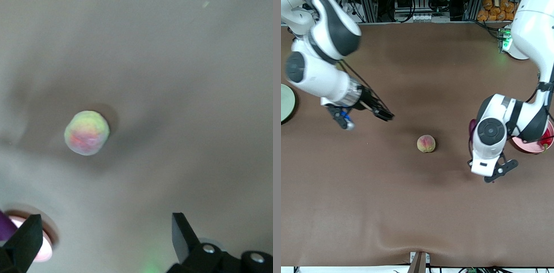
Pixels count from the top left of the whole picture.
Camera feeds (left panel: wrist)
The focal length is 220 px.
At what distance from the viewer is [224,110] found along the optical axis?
1.187 ft

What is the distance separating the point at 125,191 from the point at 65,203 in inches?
6.60

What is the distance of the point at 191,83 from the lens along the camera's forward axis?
1.140 ft

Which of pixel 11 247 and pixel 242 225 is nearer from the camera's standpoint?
pixel 11 247

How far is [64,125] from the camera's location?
424mm

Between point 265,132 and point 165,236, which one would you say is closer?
point 265,132

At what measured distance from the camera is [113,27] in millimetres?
324

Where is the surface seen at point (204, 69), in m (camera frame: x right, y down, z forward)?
(0.102, -0.100, 0.335)

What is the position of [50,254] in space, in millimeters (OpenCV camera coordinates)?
(-253, 345, 624)

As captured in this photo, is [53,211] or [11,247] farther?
[53,211]

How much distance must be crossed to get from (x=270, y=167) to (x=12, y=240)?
416 millimetres

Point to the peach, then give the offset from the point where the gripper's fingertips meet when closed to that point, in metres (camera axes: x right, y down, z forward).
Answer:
(87, 132), offset (-0.059, -0.067, 0.194)

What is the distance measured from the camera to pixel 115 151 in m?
0.436

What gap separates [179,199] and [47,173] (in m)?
0.302

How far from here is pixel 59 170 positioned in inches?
18.99

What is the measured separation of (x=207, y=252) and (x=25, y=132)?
43.8cm

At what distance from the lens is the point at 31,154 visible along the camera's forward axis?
0.472 meters

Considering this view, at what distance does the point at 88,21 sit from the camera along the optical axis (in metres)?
0.324
